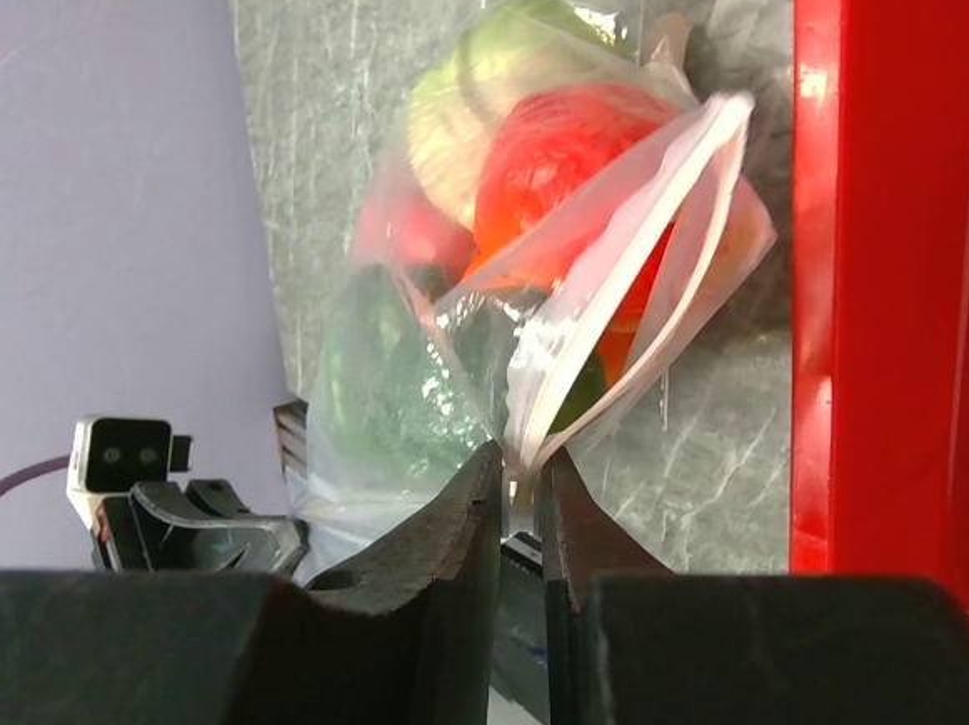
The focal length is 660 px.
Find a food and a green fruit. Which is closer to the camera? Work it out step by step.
Food: at (564, 132), depth ≈ 19.2 cm
Green fruit: at (527, 47), depth ≈ 23.5 cm
Comparison: 19.2 < 23.5
Closer to the camera: food
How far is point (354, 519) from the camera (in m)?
0.250
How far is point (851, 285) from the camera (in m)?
0.164
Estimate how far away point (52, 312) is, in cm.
57.5
